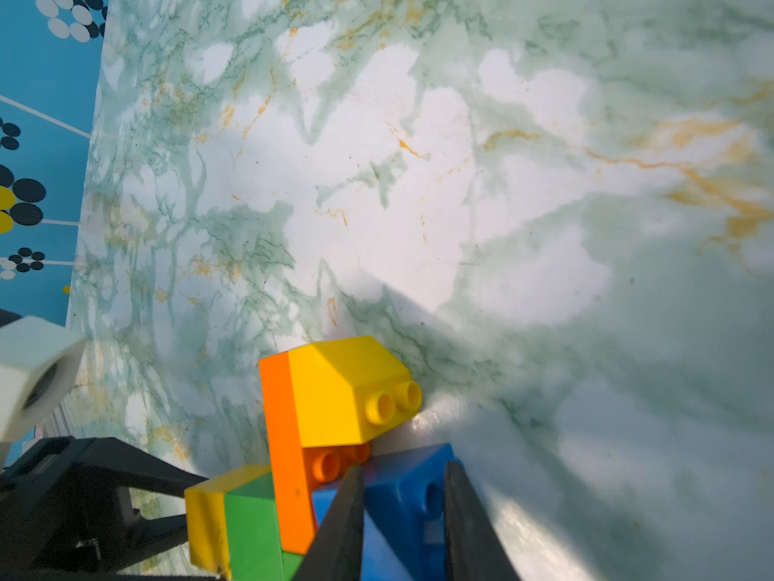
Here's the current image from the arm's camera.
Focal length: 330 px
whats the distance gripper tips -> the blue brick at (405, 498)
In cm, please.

~0.8 cm

